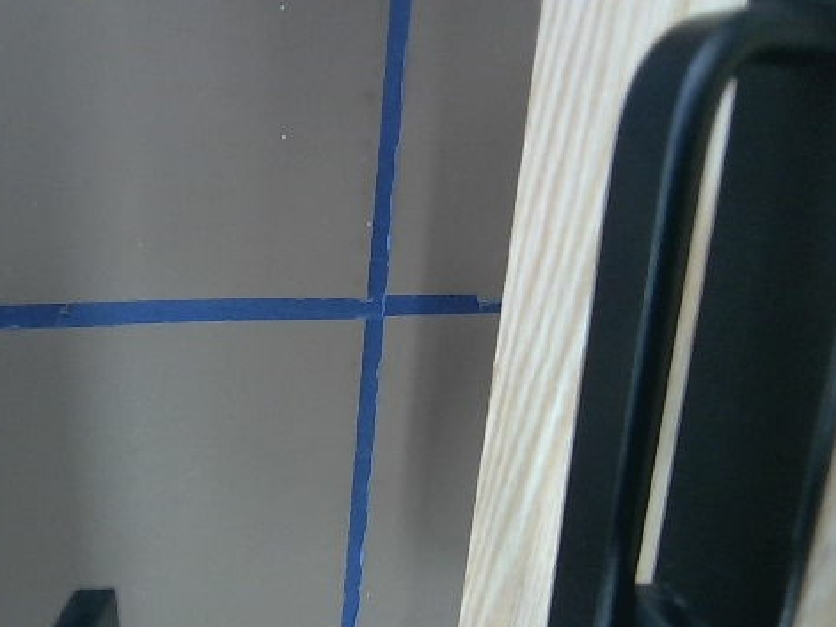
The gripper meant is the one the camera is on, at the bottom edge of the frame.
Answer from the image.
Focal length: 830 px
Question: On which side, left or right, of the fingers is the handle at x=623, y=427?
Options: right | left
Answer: right

